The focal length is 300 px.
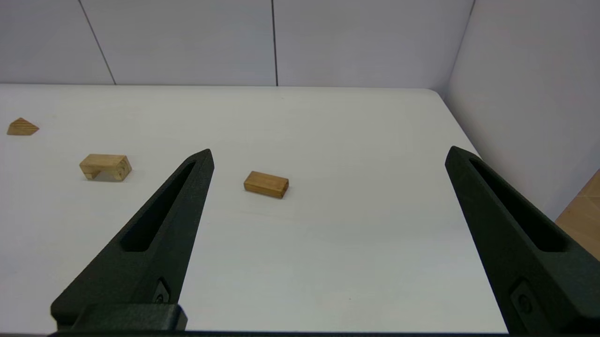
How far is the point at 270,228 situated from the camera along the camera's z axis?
0.36 m

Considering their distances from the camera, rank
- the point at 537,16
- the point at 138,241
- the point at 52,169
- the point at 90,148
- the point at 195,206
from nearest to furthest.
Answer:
the point at 138,241 < the point at 195,206 < the point at 537,16 < the point at 52,169 < the point at 90,148

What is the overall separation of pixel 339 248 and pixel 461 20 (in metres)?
0.52

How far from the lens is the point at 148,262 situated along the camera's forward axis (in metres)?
0.07

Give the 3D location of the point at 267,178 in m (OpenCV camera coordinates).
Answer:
(-0.045, 0.011, 0.415)

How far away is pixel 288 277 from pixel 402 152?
0.28 metres

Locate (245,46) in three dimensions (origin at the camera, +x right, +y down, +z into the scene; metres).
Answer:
(-0.115, -0.258, 0.627)

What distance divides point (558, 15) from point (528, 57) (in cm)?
5.6

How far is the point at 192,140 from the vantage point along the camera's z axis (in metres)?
0.51

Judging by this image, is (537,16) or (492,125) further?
(492,125)

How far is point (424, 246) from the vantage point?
0.34m

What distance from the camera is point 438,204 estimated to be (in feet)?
1.29

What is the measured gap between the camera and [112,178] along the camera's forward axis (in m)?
0.44

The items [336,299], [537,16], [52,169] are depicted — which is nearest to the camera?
[336,299]

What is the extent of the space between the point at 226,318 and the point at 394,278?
16.9 cm

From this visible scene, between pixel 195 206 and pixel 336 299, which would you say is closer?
pixel 195 206

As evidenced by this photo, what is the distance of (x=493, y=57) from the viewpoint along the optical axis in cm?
48.6

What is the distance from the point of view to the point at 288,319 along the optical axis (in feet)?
0.91

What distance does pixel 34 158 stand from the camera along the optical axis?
475mm

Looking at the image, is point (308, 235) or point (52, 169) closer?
point (308, 235)

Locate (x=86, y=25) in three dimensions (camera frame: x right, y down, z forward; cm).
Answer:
(-43.4, -29.6, 61.0)

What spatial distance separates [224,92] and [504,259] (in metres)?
0.65

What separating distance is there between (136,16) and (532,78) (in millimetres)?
686
